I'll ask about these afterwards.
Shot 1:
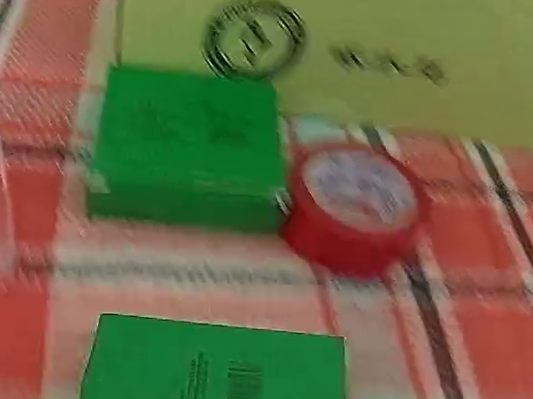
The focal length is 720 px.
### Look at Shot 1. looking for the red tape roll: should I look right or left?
right

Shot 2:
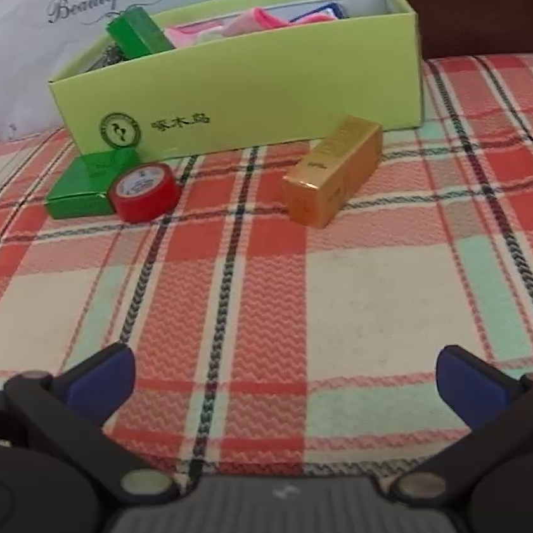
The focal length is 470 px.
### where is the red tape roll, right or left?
left

